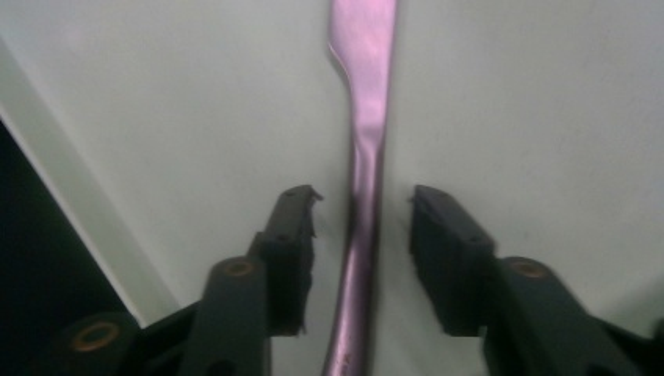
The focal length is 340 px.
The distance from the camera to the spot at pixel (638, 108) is 100 mm.
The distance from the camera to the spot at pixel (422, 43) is 108 mm.
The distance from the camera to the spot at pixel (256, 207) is 121 mm.
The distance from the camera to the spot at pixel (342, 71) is 113 mm.
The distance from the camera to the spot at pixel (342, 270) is 114 mm.
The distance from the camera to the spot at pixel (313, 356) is 123 mm.
